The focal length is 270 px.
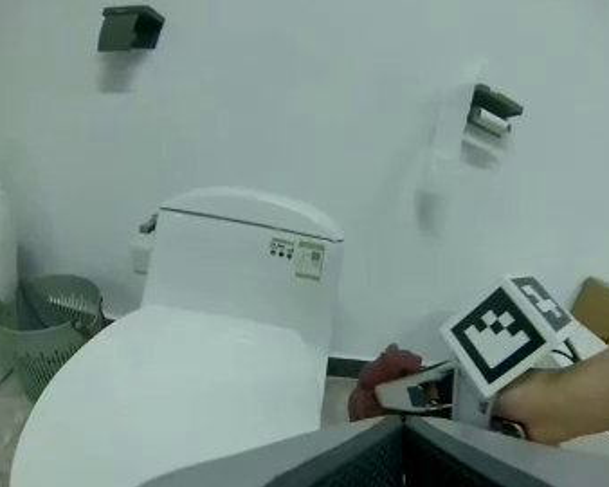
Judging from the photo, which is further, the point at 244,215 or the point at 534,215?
the point at 534,215

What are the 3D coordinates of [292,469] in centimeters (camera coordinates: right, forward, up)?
(-0.8, 6.4, -6.3)

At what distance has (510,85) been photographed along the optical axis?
694mm

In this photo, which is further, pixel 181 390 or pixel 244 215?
pixel 244 215

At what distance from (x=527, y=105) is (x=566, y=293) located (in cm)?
85.3

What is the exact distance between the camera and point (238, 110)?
0.814 m

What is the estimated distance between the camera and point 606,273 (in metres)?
0.782

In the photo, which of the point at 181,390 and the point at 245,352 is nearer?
the point at 181,390

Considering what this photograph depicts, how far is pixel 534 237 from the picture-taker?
0.800 meters

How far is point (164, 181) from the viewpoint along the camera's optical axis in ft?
2.889

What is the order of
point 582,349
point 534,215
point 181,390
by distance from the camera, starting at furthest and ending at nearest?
point 534,215, point 582,349, point 181,390

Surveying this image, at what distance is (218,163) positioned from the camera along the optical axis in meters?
0.854

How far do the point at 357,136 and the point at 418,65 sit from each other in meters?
0.293

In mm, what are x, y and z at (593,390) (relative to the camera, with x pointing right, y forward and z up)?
(183, 94, -95)

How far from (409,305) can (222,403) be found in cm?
77.4

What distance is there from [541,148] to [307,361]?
1.042 meters

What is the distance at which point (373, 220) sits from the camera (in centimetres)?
85.1

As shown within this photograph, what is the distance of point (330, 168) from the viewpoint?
0.828 m

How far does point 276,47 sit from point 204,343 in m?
0.796

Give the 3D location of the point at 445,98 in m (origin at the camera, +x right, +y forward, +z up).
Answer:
(0.400, 0.729, 0.468)

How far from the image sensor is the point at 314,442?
0.080 meters

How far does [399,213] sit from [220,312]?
1.942ft

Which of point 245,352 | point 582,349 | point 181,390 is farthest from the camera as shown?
point 582,349
